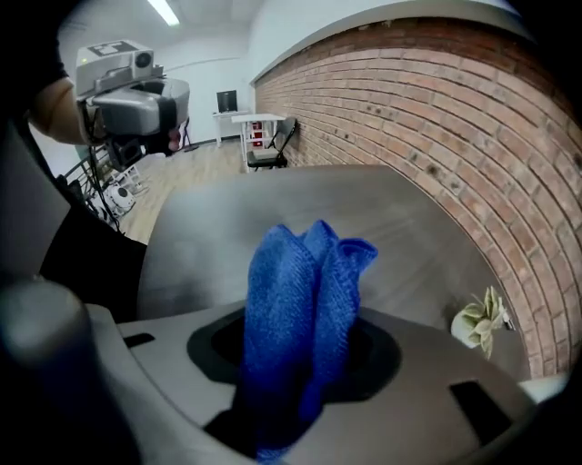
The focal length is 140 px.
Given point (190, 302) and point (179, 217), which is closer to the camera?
point (190, 302)

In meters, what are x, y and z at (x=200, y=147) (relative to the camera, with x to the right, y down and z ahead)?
(-2.318, -2.115, 2.702)

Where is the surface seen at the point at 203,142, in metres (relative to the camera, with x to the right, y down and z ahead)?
(-2.353, -2.353, 2.802)

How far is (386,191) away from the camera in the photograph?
34.5cm

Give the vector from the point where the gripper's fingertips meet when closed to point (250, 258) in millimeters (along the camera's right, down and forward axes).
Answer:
(-54, -16, 80)

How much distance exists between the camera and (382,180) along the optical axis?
1.281 feet

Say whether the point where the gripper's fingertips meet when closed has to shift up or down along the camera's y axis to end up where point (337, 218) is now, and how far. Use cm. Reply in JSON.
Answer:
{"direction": "up", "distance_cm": 7.9}

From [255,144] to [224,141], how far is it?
1305mm

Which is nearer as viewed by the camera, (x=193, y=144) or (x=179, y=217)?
(x=179, y=217)

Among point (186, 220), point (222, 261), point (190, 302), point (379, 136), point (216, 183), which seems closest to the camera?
point (190, 302)

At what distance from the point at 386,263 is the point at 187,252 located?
1.034 feet

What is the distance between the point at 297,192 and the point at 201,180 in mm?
1993

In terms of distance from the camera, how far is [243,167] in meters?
1.889

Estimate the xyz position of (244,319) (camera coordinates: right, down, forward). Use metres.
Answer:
(-0.031, 0.055, 0.076)

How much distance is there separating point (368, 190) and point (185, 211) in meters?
0.441

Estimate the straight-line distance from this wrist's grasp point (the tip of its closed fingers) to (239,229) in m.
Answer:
0.152

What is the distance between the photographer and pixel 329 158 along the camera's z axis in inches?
34.04

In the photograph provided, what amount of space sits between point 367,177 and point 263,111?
2.793m

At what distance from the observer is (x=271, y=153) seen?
1.197 meters

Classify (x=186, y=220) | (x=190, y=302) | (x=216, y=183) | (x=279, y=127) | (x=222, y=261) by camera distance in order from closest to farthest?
(x=190, y=302) → (x=222, y=261) → (x=186, y=220) → (x=216, y=183) → (x=279, y=127)

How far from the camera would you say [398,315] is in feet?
0.459

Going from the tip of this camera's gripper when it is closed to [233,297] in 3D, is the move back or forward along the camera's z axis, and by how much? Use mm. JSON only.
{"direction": "forward", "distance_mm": 43}

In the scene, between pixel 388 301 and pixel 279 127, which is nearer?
pixel 388 301

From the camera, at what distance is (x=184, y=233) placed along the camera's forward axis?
20.4 centimetres

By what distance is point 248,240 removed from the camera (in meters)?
0.207

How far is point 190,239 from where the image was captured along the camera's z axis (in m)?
0.198

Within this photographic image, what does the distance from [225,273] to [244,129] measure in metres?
1.696
